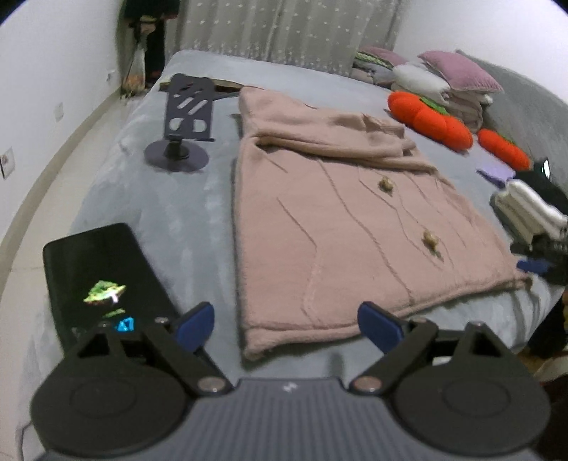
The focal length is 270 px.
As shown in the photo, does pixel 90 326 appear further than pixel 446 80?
No

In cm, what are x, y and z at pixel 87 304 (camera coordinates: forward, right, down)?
(11.9, -11.8, 3.6)

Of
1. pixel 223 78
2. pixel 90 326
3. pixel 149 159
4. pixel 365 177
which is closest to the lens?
pixel 90 326

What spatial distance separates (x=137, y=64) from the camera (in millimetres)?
1579

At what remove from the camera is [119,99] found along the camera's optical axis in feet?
5.52

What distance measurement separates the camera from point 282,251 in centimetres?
21.1

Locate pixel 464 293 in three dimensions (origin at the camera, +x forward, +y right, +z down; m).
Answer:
(0.234, 0.187, 0.053)

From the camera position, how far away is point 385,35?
2.11 metres

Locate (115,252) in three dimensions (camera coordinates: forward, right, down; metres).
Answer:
(0.152, -0.118, 0.006)

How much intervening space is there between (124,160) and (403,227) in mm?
345

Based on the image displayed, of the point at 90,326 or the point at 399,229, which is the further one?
the point at 399,229

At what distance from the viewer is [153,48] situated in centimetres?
156.5

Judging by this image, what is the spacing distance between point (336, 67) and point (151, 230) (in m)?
2.84

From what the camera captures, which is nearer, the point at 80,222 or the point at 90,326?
the point at 90,326

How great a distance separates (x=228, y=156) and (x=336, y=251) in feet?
0.67

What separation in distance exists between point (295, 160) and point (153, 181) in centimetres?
19.6

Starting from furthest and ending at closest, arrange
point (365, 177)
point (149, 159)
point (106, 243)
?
point (365, 177), point (149, 159), point (106, 243)

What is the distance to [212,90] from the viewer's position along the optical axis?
0.884ft

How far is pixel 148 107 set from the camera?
0.40m

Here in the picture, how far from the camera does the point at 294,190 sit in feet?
0.98

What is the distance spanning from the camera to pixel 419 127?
0.78 m

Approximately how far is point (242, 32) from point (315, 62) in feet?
2.63

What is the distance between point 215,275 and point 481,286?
28.9cm
